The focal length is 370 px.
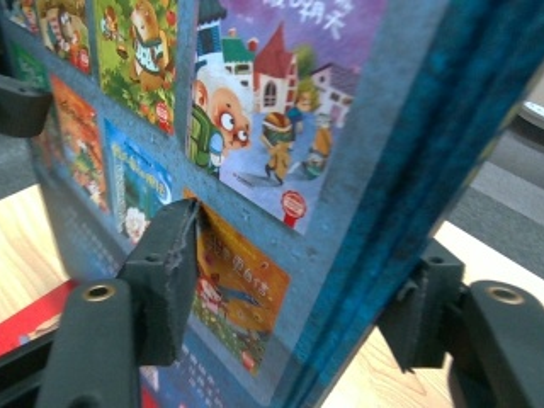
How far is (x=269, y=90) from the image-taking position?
0.08 meters

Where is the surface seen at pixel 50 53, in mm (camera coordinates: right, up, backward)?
(-94, 64, -148)

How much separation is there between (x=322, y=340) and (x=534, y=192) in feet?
5.42

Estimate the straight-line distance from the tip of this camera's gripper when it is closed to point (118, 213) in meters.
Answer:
0.09

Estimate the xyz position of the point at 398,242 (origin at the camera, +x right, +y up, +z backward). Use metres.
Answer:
(0.024, -0.007, -0.074)

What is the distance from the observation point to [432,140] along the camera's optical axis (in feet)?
0.20

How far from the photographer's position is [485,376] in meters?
0.07

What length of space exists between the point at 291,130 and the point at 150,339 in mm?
48

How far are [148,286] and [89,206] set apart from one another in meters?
0.14

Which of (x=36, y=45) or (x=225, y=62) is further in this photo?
(x=36, y=45)

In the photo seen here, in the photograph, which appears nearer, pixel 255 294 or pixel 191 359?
pixel 255 294

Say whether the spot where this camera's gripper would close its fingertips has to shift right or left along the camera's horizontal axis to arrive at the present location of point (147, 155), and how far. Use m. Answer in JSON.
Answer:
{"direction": "left", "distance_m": 0.036}

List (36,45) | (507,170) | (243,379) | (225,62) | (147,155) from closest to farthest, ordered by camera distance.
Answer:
1. (225,62)
2. (147,155)
3. (243,379)
4. (36,45)
5. (507,170)

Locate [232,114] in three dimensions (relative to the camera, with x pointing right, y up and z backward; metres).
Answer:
(-0.008, 0.018, -0.073)

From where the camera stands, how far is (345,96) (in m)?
0.07

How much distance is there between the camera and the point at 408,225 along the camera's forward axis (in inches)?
2.81

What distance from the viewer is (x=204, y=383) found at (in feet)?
0.52

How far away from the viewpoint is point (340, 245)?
0.07 metres

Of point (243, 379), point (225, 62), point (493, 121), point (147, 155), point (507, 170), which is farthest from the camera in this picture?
point (507, 170)

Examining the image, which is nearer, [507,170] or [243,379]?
[243,379]

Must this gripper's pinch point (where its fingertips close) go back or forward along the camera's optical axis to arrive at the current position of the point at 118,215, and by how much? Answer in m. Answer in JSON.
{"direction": "forward", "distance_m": 0.049}

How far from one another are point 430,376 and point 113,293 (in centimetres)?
31.3

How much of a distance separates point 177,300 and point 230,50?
5.5 centimetres

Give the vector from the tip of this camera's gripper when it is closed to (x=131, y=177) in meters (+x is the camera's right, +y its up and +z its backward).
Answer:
(-0.049, 0.016, -0.014)

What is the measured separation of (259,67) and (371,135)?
29 millimetres

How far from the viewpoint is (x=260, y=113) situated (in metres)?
0.07

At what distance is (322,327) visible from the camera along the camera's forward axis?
87 millimetres
